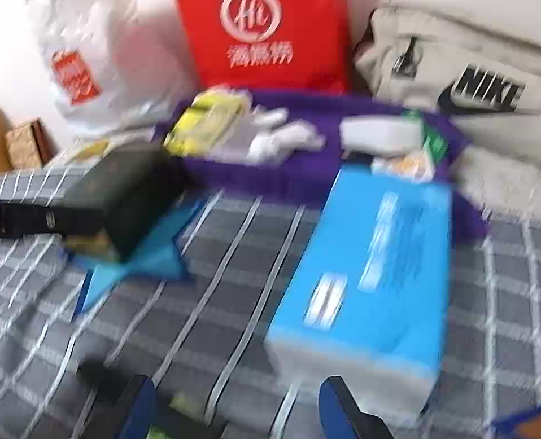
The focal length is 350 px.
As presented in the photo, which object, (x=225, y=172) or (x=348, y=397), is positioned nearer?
(x=348, y=397)

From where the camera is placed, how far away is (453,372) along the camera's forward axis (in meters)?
0.18

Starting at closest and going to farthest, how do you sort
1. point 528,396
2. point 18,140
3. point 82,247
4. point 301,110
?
point 528,396 < point 82,247 < point 301,110 < point 18,140

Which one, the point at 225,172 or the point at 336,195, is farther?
the point at 225,172

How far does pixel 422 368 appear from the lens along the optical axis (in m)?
0.14

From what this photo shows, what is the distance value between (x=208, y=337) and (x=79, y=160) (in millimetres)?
430

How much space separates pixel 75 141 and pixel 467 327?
67.9 cm

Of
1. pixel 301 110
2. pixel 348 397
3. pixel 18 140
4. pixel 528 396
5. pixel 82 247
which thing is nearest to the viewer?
pixel 348 397

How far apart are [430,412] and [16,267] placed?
0.42 meters

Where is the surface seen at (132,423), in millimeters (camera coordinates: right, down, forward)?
(-37, 53, 76)

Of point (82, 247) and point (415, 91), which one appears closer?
point (82, 247)

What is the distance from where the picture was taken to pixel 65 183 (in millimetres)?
419

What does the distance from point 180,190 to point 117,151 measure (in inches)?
3.22

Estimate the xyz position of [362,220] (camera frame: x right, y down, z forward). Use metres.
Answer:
(0.057, -0.001, 0.210)

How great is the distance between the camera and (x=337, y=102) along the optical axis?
44.8cm

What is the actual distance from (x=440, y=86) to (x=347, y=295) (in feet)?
1.14

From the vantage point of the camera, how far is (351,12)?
490 mm

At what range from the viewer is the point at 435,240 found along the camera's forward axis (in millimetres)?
190

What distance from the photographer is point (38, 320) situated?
0.25 m

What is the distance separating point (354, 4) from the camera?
48.4 centimetres

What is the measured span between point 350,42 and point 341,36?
2.52 inches

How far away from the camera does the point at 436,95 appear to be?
1.269 ft

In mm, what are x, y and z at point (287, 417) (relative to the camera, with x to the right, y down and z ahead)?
(12, 110, 171)
